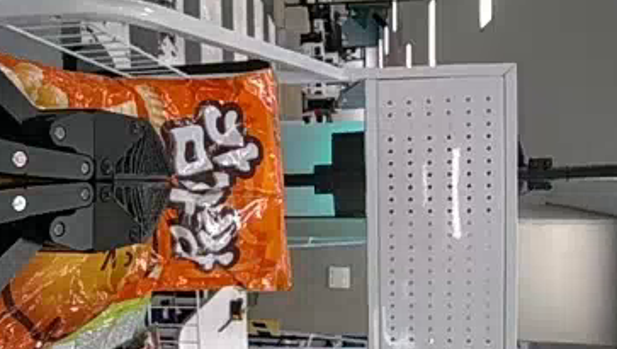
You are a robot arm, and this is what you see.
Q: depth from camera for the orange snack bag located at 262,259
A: 11.9 in from the camera.
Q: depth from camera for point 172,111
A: 10.6 in from the camera.
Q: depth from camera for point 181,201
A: 11.0 in from the camera.
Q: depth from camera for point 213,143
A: 11.2 in from the camera.
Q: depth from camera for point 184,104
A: 10.8 in from the camera.
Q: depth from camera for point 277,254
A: 12.0 in from the camera.
